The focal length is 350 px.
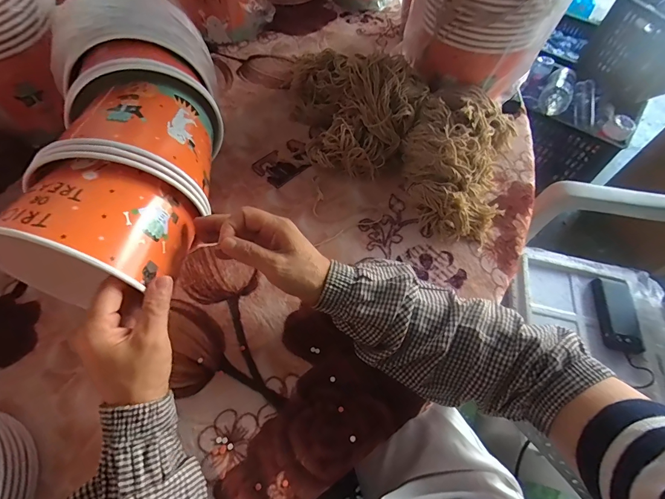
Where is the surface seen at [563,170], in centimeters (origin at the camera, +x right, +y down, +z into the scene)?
(94.2, -32.3, 141.9)

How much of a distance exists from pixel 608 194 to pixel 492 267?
0.48 meters

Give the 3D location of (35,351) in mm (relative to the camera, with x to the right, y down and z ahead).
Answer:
(-314, 108, 368)

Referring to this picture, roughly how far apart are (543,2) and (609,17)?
53.38 inches

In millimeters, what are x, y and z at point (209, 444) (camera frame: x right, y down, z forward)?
(-115, 183, 327)

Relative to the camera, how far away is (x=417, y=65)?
518mm

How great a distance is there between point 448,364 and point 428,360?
0.02 m

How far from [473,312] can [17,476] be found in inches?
17.10

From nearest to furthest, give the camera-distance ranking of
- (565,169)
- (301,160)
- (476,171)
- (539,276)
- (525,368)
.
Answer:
(525,368) < (476,171) < (301,160) < (539,276) < (565,169)

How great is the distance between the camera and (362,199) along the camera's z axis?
47.8 centimetres

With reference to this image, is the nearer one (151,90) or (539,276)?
(151,90)

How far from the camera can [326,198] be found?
1.564 ft

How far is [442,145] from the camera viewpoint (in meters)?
0.43

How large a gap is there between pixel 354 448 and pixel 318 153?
361mm

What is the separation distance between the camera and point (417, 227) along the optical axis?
45.4cm

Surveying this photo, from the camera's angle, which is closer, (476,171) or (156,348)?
(156,348)

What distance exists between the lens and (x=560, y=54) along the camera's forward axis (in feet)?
4.97

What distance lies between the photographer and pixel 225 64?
624 millimetres

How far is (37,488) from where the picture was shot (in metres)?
0.31

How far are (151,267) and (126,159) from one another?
3.84 inches

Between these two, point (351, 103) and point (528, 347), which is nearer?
point (528, 347)

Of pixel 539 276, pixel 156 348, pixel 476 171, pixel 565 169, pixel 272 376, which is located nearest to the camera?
pixel 156 348

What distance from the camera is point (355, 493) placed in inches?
22.36
